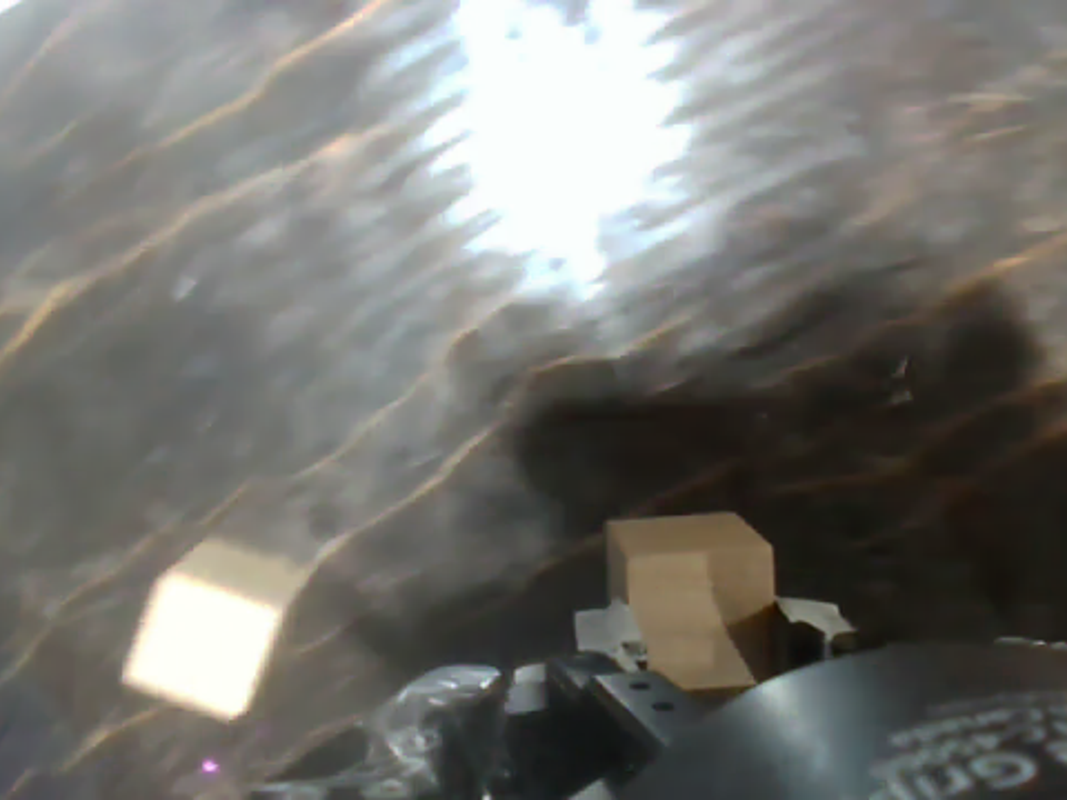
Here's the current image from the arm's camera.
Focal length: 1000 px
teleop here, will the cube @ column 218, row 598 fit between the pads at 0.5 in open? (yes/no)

no

